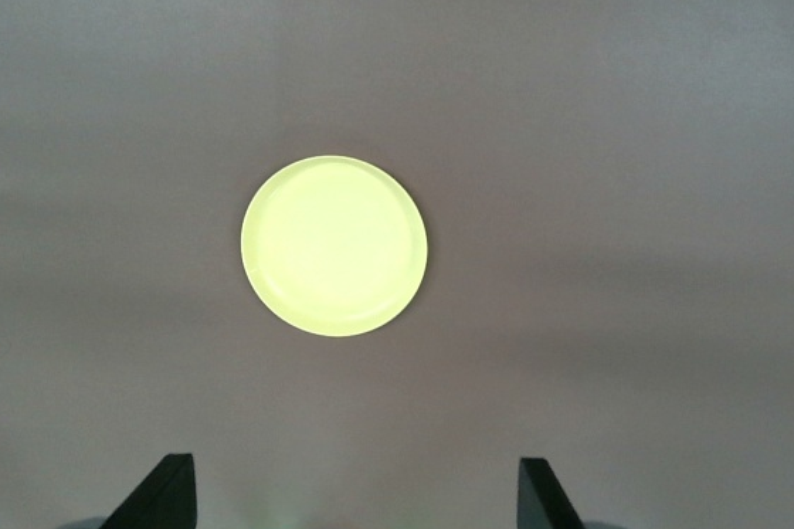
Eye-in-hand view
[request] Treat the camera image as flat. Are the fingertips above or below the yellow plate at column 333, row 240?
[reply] below
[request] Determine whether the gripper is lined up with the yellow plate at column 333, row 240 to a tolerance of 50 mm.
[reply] no
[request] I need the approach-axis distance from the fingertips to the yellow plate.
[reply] about 402 mm
